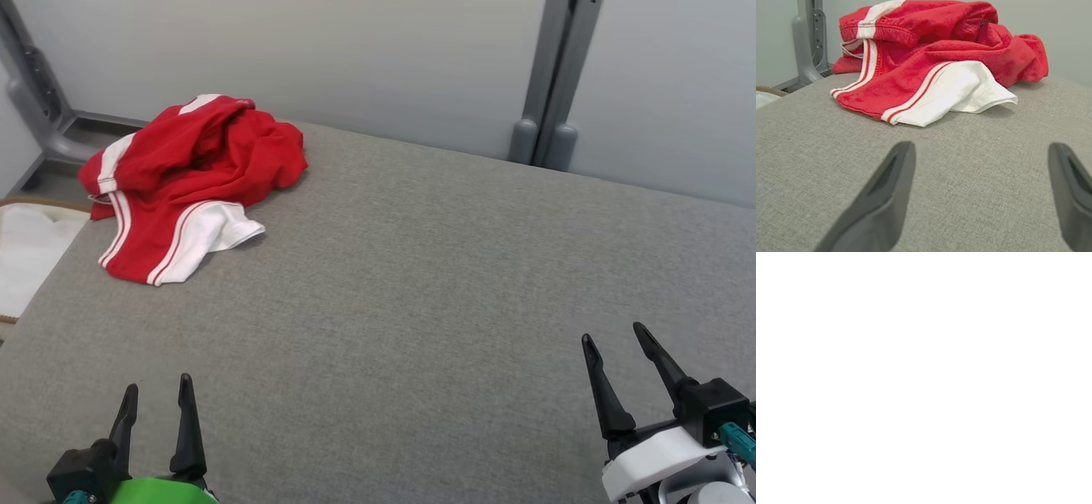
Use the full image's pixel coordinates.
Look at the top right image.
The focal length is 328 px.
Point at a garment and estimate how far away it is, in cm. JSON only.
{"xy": [937, 58], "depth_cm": 36.9}
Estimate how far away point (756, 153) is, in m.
0.27
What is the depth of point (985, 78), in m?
0.35
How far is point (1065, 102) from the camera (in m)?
0.42
